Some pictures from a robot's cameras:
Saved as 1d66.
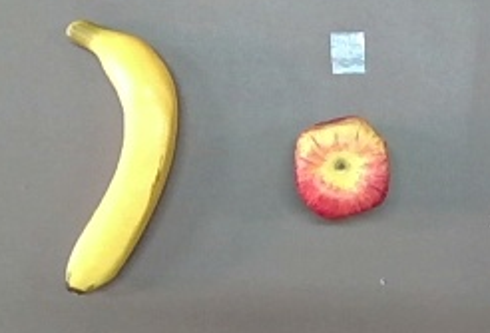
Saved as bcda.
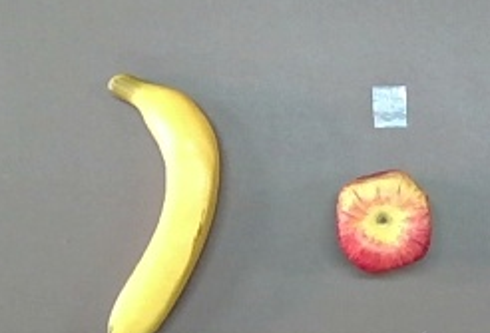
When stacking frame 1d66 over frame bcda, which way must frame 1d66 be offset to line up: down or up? down
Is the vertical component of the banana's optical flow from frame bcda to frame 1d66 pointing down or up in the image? up
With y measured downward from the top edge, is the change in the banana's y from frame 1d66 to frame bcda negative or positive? positive
